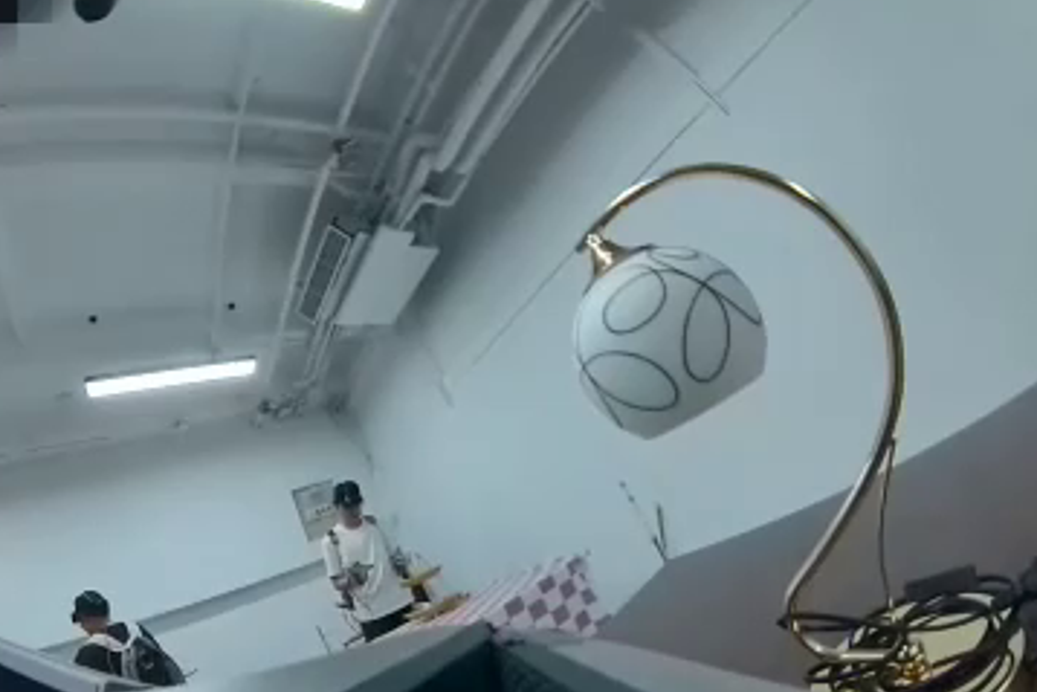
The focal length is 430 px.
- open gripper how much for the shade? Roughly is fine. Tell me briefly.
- 11 cm, roughly.
